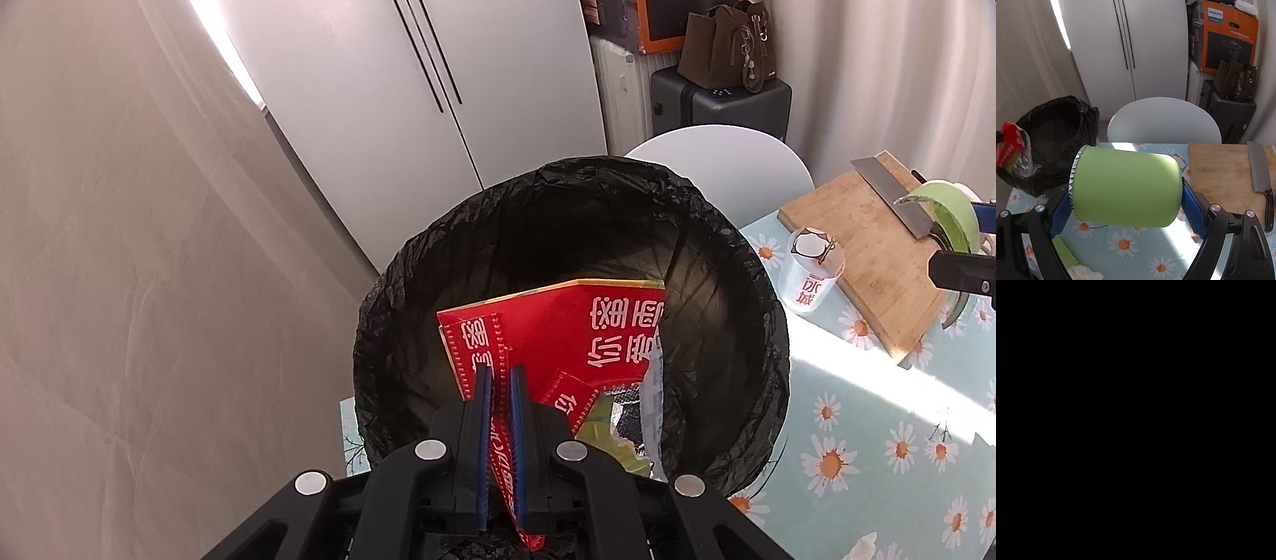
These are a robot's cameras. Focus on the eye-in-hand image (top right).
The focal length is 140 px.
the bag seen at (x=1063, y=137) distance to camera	396 mm.
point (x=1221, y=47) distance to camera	615 mm.
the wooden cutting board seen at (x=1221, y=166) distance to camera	317 mm.
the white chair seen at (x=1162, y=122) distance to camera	462 mm.
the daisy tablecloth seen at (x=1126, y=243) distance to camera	243 mm.
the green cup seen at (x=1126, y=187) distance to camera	92 mm.
